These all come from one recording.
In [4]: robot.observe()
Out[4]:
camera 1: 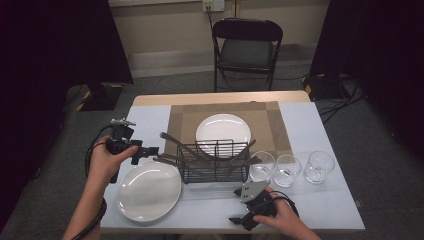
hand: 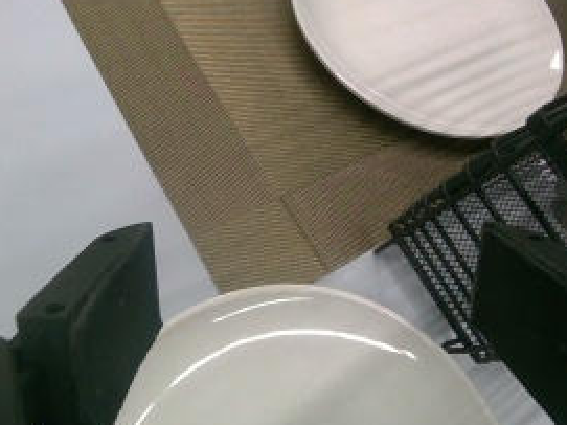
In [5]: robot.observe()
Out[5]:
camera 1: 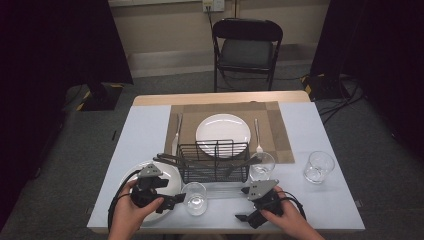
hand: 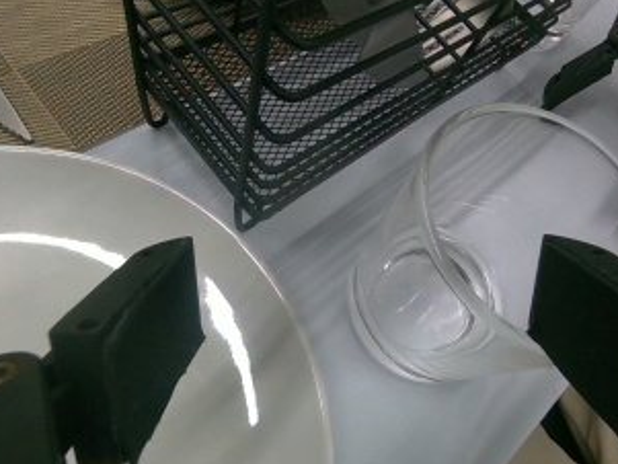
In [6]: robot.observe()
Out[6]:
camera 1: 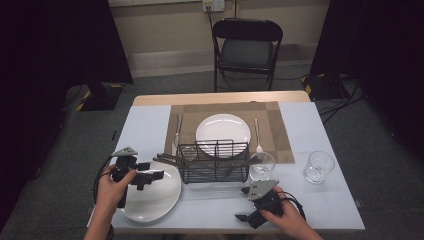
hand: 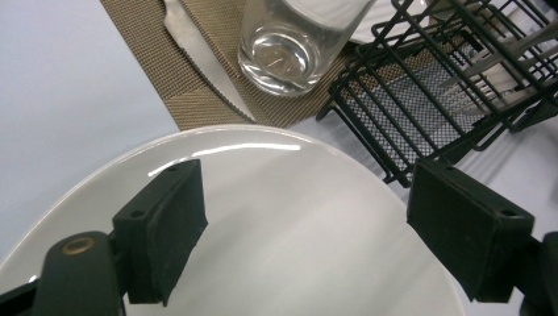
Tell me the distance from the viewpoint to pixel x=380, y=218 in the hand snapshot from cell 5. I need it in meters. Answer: The camera's distance to pixel x=380, y=218 in the hand snapshot from cell 5 comes out to 0.202 m.
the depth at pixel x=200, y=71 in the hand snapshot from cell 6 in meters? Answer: The camera is separated from pixel x=200, y=71 in the hand snapshot from cell 6 by 0.189 m.
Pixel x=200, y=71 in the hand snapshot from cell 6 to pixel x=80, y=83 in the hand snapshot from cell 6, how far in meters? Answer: Going straight from pixel x=200, y=71 in the hand snapshot from cell 6 to pixel x=80, y=83 in the hand snapshot from cell 6 covers 0.069 m.
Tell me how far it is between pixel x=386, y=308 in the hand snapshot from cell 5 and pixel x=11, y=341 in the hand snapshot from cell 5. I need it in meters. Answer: Pixel x=11, y=341 in the hand snapshot from cell 5 lies at a distance from pixel x=386, y=308 in the hand snapshot from cell 5 of about 0.136 m.
